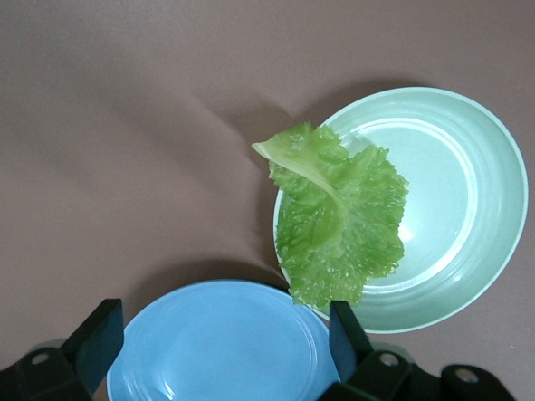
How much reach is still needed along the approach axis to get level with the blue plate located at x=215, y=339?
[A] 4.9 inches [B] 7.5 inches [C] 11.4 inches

A

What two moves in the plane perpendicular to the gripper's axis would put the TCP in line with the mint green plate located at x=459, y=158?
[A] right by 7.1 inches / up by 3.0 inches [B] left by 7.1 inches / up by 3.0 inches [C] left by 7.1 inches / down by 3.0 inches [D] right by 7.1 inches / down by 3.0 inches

A

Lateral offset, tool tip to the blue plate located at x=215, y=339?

Left by 0.7 inches.

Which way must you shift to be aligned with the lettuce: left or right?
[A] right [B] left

A

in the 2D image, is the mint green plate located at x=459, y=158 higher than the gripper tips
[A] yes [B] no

A

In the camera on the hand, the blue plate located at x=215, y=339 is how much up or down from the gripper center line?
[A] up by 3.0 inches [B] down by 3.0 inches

B

